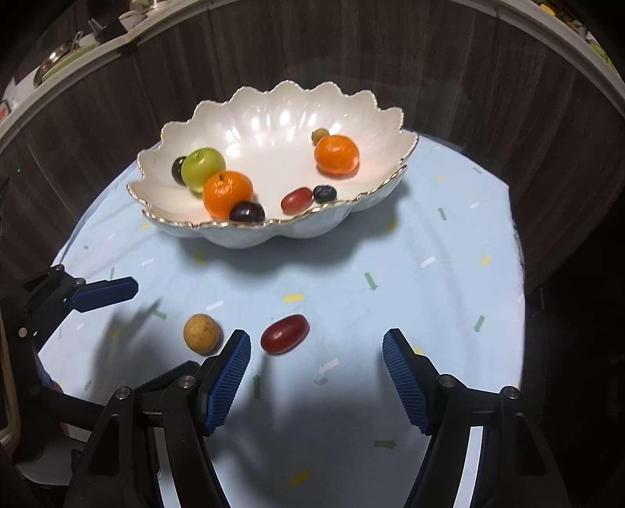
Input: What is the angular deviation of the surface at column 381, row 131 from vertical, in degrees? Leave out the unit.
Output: 38
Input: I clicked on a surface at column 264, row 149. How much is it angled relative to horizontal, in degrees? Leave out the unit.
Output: 4
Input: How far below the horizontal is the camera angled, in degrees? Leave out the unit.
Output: 54
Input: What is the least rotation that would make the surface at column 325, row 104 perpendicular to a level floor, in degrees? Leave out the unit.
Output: 44
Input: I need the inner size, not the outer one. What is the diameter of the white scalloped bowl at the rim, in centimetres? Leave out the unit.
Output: 27.2
